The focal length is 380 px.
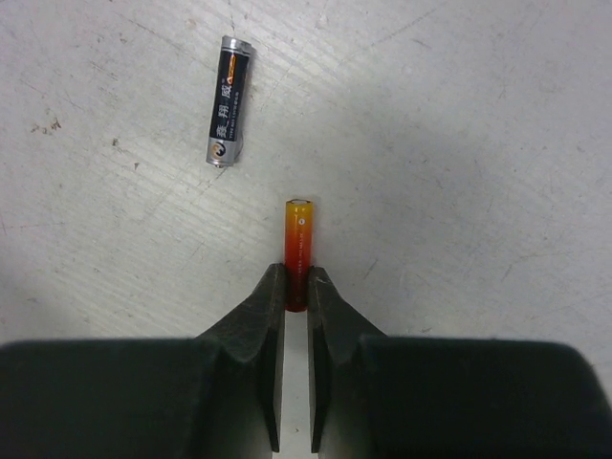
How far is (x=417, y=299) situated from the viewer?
0.15 m

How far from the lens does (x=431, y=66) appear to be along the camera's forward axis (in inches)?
5.03

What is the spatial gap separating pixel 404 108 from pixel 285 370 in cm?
11.7

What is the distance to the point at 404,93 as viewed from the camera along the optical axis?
131 mm

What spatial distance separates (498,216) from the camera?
0.459 feet

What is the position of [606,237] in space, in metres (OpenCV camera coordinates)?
(0.113, 0.004, 0.139)

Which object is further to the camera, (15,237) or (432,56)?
(15,237)

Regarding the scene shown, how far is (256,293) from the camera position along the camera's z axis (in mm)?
110

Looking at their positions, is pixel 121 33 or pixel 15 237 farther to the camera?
pixel 15 237

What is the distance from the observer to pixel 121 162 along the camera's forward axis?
0.472 feet

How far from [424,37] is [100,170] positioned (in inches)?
5.03

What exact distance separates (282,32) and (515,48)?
79mm

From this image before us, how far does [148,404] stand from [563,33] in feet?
0.51

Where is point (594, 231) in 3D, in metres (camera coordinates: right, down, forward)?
(0.109, 0.001, 0.139)

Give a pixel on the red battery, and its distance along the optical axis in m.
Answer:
[297, 234], 0.138 m

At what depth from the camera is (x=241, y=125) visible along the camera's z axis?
0.14m

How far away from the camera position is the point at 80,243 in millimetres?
154

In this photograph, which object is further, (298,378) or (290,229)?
(298,378)
